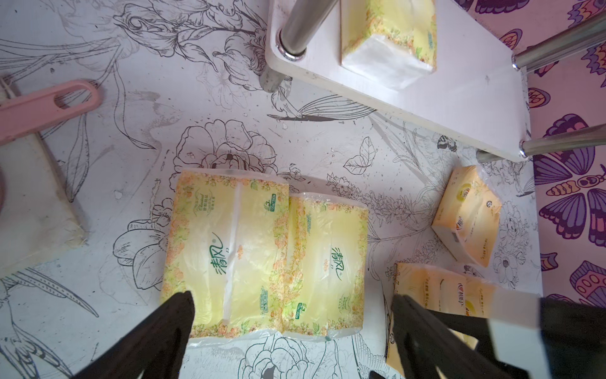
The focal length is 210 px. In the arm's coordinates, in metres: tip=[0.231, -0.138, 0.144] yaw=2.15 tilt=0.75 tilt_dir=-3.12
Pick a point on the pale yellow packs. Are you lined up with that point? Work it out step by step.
Pale yellow packs: at (226, 249)
Where the gripper would land if lowered straight down: (244, 266)
Error right in the picture ≈ -0.015 m
Error up in the picture ≈ 0.013 m
Picture right, in the arm's axes = (cos(yaw), sin(yaw)) = (cos(2.15), sin(2.15)) = (-0.547, 0.837)
Picture up, in the arm's axes = (-sin(yaw), cos(yaw)) = (-0.837, -0.547)
Move = error right × picture right + error up × picture up = -0.015 × (-0.547, 0.837) + 0.013 × (-0.837, -0.547) = (-0.003, -0.020) m
Target = tip + move = (0.231, -0.138) + (-0.003, -0.020) = (0.228, -0.158) m
Distance to move = √((-0.003)² + (-0.020)²) = 0.02022 m
Lined up (within 0.02 m)? 0.02022 ≥ 0.02, so no
